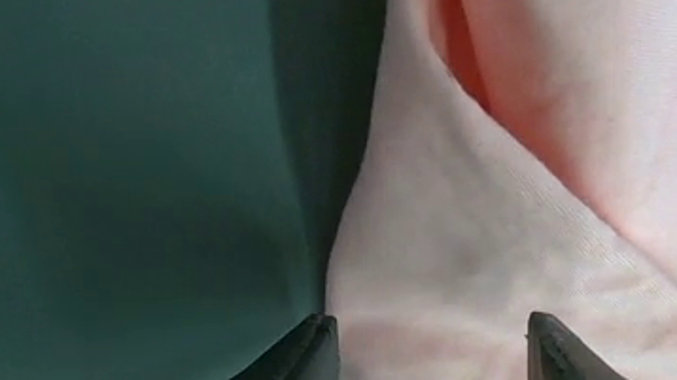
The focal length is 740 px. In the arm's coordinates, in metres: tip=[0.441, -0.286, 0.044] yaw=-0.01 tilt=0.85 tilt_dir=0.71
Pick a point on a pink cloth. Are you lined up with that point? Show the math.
Pink cloth: at (674, 123)
Going straight down, the gripper lands at: (400, 316)
Offset right in the image ≈ 0.049 m
Offset up in the image ≈ 0.039 m
Image right, in the arm's axes = (cos(yaw), sin(yaw)) = (cos(-0.01), sin(-0.01)) = (1.000, -0.010)
Image up, in the arm's axes = (-sin(yaw), cos(yaw)) = (0.010, 1.000)
Move = offset right · image right + offset up · image up = 0.049 · (1.000, -0.010) + 0.039 · (0.010, 1.000) = (0.049, 0.039) m
Target = tip + move = (0.441, -0.286) + (0.049, 0.039) = (0.490, -0.247) m
Length of the move = √(0.049² + 0.039²) = 0.063 m
Lined up (within 0.02 m)? 0.063 ≥ 0.02, so no
